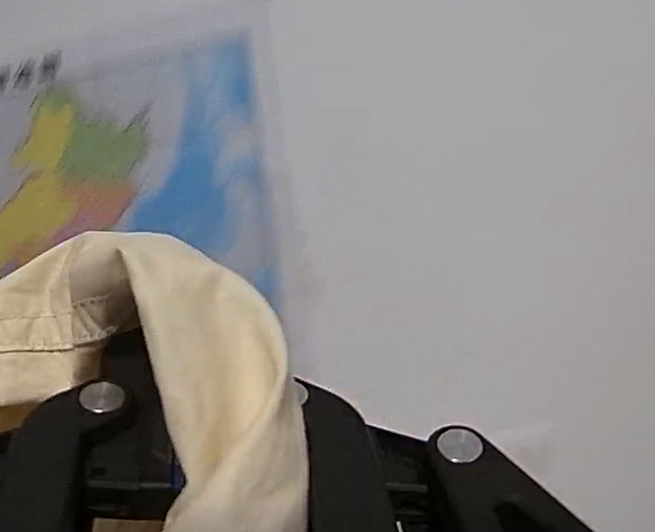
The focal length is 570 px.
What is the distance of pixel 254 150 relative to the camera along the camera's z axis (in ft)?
1.969

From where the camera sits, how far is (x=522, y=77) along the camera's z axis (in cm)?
54.5

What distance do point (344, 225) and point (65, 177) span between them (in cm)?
35.2

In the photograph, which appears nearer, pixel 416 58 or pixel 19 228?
pixel 416 58

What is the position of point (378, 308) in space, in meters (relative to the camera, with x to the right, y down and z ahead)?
(0.054, 0.045, 0.594)

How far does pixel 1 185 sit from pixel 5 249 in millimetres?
89

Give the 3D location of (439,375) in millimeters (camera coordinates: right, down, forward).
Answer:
(122, 118, 588)

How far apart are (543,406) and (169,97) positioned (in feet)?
1.795

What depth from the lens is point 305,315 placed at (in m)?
0.608

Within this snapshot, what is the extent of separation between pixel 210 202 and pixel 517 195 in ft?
1.095

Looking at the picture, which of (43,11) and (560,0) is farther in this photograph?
(43,11)

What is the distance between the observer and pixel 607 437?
0.556m

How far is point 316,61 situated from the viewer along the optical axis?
1.896ft

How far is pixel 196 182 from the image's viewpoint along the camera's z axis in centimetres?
61.4

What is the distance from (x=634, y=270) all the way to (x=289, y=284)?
37.8 cm

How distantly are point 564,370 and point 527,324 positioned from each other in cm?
6.9

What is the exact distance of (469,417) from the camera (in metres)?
0.584

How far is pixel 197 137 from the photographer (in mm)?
608

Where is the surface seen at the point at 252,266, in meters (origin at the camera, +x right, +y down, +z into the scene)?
(-0.081, 0.000, 0.612)

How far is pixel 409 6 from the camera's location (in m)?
0.555
